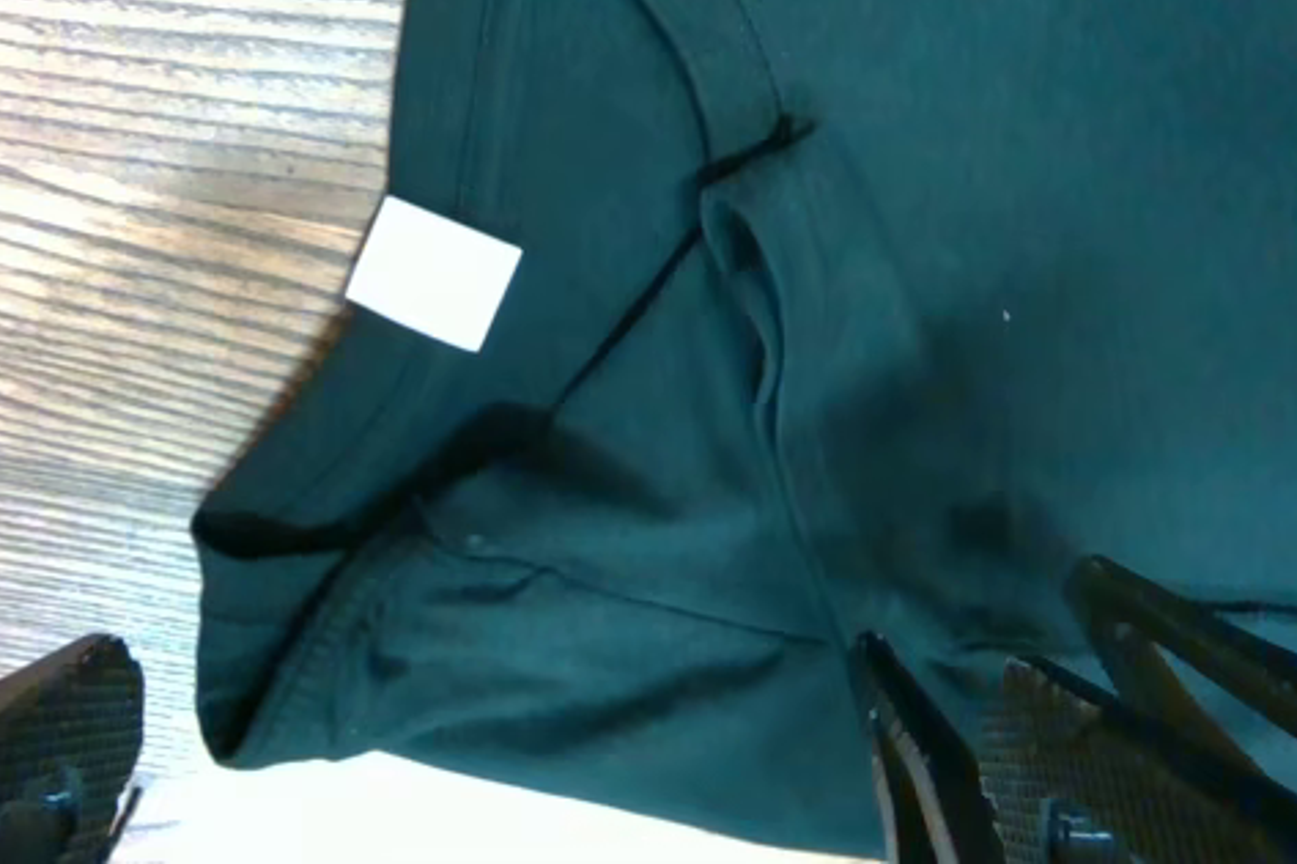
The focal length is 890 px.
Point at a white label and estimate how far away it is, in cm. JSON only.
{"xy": [434, 270], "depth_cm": 21.6}
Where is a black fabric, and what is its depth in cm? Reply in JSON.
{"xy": [994, 327], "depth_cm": 23.5}
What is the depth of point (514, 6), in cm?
20.3
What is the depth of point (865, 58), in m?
0.214
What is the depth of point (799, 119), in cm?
21.6
